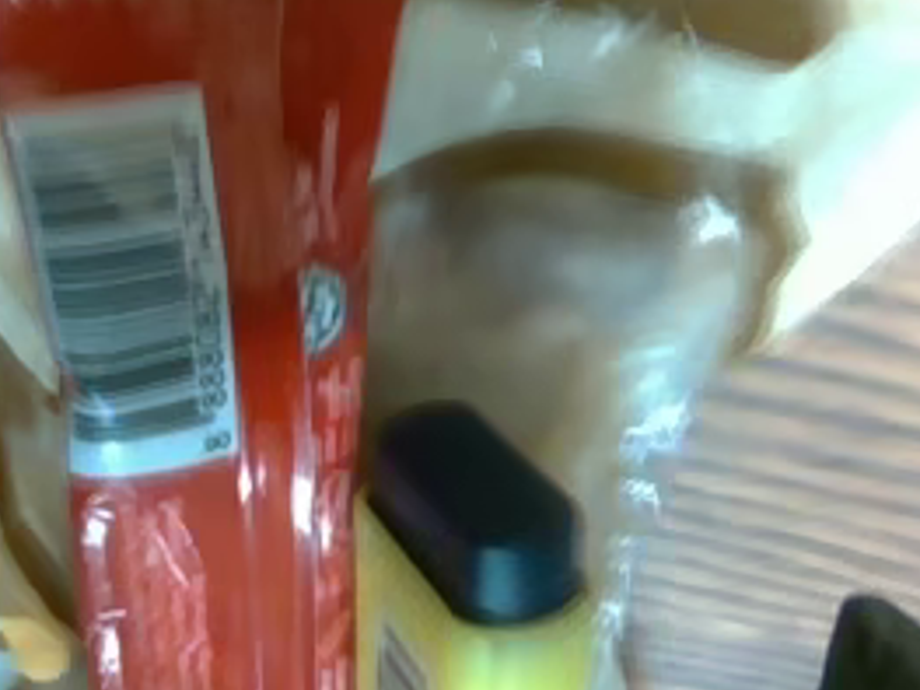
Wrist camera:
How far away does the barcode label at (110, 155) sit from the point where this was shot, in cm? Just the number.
9.4

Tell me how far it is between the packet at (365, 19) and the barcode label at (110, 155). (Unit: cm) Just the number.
2.4

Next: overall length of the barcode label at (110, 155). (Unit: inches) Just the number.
1.3

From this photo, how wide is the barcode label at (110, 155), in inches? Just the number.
0.6

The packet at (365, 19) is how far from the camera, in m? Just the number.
0.097

